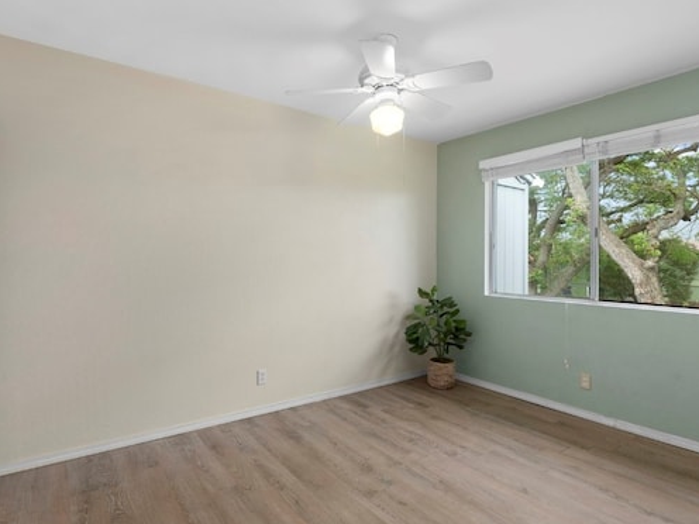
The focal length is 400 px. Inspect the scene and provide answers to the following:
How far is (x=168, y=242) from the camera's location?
9.03 ft

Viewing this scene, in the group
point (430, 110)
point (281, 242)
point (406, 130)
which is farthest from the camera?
point (406, 130)

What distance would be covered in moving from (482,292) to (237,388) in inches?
95.4

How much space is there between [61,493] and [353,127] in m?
3.34

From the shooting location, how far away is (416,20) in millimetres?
2080

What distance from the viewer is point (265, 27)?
7.01 feet

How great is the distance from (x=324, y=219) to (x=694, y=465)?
2966 millimetres

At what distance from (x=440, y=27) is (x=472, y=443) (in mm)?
2575

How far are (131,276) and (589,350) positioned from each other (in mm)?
3399

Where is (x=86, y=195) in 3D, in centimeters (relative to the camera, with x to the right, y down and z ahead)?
(-164, -42, 244)

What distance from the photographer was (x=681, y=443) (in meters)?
2.77

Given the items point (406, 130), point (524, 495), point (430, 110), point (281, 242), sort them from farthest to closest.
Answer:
point (406, 130), point (281, 242), point (430, 110), point (524, 495)

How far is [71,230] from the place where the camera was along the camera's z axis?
2.40 meters

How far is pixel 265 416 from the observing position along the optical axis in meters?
3.17

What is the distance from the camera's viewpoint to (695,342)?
272 centimetres

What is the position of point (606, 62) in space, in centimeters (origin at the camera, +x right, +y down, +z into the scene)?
(163, -127, 259)

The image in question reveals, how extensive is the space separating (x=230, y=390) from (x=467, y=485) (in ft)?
5.75

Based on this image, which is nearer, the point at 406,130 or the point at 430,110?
the point at 430,110

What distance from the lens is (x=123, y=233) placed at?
257cm

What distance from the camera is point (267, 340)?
324cm

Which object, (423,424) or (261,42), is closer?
(261,42)

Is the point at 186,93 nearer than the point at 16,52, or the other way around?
the point at 16,52

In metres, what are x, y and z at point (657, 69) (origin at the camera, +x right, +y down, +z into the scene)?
(2.01, -1.27, 2.69)
